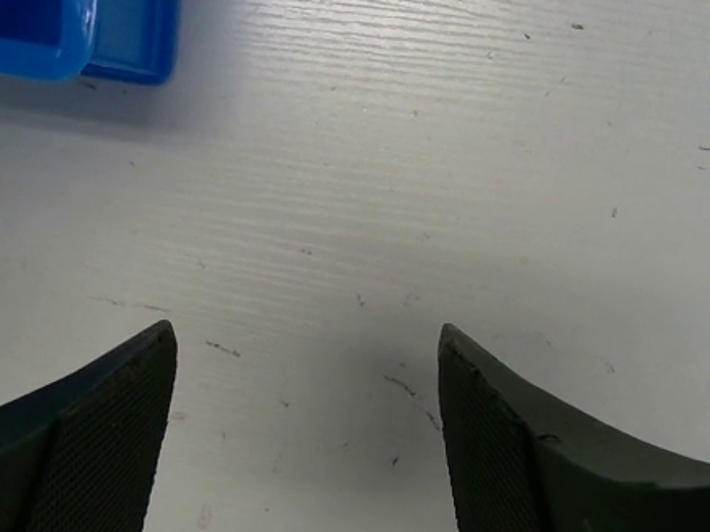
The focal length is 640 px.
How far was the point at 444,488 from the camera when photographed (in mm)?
290

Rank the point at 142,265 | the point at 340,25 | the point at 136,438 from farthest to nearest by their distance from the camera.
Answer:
the point at 142,265 → the point at 340,25 → the point at 136,438

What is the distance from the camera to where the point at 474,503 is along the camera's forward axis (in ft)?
0.38

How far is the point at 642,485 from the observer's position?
62 millimetres

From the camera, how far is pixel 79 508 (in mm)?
92

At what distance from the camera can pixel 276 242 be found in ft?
0.89

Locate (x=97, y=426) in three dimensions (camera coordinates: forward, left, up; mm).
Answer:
(99, 41, -25)

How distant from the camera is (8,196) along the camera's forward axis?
0.901 feet

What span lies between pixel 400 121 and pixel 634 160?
9.3cm

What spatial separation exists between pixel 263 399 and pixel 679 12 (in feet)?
0.75

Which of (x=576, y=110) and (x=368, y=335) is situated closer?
(x=576, y=110)

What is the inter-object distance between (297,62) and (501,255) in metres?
0.11

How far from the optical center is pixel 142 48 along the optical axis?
0.778 ft

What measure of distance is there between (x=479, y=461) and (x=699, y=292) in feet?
0.65

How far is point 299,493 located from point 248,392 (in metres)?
0.05

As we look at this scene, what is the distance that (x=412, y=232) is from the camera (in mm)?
267

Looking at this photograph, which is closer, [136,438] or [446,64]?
[136,438]

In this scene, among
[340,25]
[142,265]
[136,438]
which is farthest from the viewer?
[142,265]

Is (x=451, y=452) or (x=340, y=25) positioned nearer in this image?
(x=451, y=452)

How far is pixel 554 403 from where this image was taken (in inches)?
4.01

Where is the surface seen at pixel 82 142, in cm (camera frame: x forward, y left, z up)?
(26.8, 11.6, 5.3)

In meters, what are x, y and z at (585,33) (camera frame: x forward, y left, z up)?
(0.247, -0.088, 0.089)

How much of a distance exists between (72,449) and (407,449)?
0.706 feet
